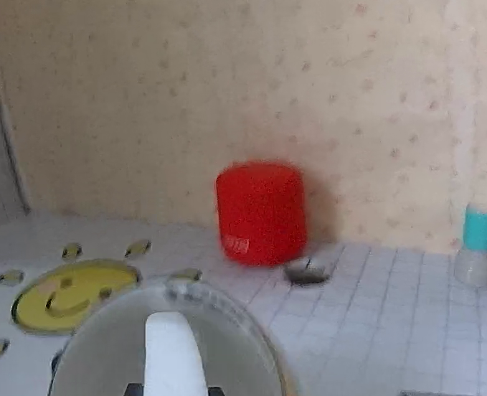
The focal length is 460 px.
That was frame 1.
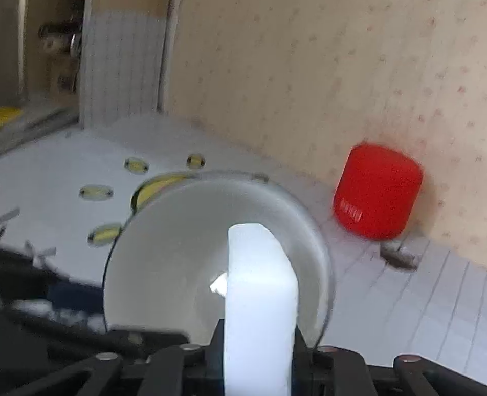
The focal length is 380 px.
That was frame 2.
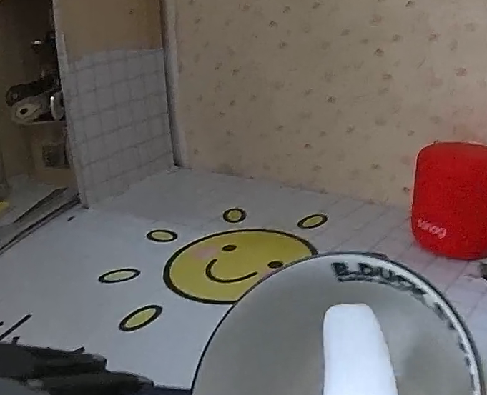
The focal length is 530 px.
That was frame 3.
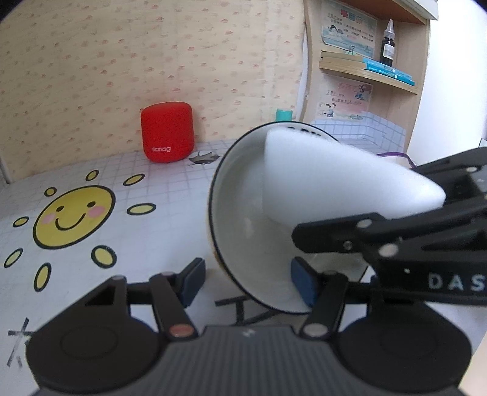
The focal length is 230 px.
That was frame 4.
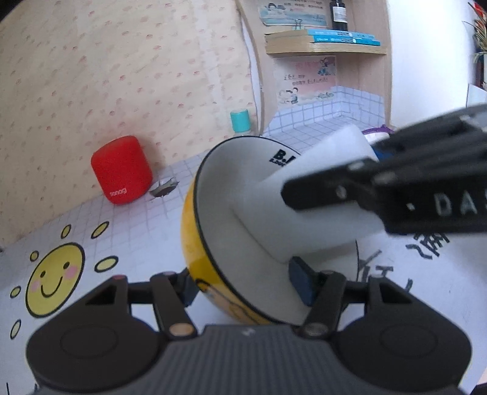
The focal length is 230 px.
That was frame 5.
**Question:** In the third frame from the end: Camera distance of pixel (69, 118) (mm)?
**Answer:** 543

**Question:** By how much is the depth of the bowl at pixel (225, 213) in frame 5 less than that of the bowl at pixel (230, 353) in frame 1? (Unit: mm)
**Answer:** 33

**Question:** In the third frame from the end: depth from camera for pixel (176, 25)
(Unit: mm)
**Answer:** 594

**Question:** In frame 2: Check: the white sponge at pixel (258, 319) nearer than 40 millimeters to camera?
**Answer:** No

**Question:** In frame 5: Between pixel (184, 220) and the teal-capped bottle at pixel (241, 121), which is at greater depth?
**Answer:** teal-capped bottle at pixel (241, 121)

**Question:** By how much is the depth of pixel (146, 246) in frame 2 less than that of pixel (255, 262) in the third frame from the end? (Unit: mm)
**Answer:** 222

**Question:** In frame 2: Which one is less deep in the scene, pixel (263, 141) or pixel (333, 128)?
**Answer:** pixel (333, 128)

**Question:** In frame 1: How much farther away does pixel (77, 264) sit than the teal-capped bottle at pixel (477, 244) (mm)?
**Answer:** 104

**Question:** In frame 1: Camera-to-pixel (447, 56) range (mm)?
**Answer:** 339

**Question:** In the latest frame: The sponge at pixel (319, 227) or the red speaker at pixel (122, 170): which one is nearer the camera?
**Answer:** sponge

